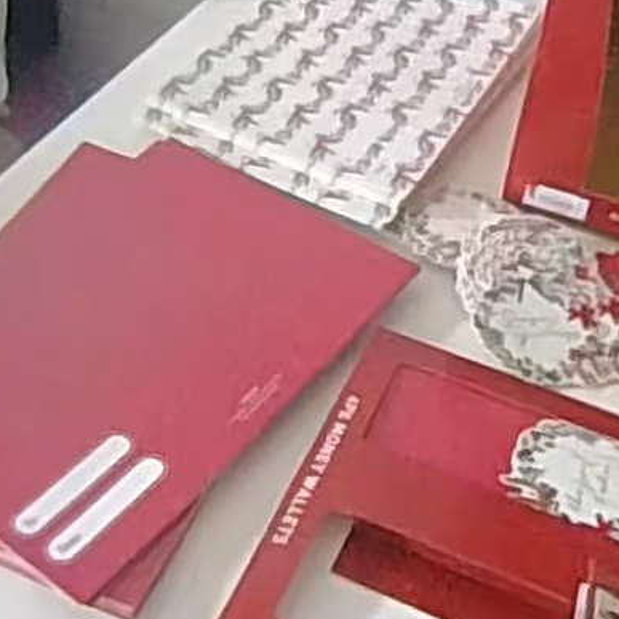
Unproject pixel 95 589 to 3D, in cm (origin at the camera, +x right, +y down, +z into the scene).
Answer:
(-8.6, 11.2, 44.0)

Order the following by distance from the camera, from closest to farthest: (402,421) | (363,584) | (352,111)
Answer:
(363,584), (402,421), (352,111)

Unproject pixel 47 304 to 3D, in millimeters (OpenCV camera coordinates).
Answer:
(-133, -2, 546)

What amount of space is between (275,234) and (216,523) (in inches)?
7.48

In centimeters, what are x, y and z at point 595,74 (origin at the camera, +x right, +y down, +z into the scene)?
(15.3, -12.6, 59.1)

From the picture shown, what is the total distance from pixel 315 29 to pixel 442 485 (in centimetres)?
38.3

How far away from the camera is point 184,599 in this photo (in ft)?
1.459

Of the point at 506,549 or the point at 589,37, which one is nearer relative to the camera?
the point at 506,549

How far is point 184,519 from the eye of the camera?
1.544ft

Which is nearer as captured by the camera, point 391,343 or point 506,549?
point 506,549

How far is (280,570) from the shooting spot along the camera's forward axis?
1.500 ft

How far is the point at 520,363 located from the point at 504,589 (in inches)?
5.17

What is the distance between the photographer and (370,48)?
748 mm

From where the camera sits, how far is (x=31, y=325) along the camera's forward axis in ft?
1.758

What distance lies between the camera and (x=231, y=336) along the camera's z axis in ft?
1.783

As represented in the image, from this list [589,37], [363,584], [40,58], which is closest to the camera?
[363,584]

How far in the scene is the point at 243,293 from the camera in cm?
56.7

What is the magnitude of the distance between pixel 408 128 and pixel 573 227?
0.384 ft

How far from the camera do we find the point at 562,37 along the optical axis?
23.03 inches

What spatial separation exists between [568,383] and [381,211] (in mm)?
143

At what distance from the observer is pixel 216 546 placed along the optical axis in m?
0.462

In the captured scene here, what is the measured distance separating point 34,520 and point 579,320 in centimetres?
29.9

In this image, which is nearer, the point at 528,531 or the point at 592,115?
the point at 528,531
